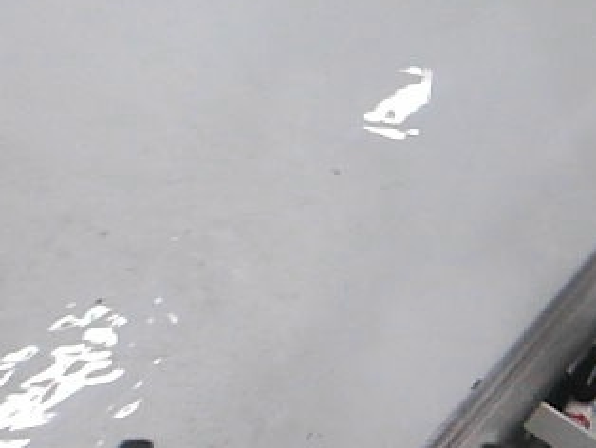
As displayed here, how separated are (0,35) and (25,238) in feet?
0.163

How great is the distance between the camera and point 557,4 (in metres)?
0.351

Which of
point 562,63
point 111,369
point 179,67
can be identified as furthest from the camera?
point 562,63

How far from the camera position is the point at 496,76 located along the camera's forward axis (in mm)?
329

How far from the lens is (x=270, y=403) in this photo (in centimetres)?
25.4

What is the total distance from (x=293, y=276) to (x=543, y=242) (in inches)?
4.40

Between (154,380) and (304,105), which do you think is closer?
(154,380)

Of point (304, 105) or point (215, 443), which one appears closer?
point (215, 443)

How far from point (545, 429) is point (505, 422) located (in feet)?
0.699

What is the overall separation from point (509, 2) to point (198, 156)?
0.471 feet

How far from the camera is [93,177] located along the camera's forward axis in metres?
0.237

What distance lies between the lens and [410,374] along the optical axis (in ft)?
0.937

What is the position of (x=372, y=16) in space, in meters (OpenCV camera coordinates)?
(0.024, -0.066, 0.299)

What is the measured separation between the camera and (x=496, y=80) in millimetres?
329

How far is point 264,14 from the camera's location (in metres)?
0.275

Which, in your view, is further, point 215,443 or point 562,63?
point 562,63

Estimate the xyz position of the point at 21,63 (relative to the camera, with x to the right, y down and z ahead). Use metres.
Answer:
(-0.067, -0.039, 0.232)

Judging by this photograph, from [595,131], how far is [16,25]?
0.732 ft

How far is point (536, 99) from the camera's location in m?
0.341

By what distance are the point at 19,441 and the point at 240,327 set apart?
0.064m

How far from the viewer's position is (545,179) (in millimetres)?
340

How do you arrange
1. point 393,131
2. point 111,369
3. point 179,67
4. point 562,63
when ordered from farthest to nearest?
1. point 562,63
2. point 393,131
3. point 179,67
4. point 111,369

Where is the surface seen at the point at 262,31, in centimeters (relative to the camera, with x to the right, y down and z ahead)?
(-1.0, -5.6, 27.4)
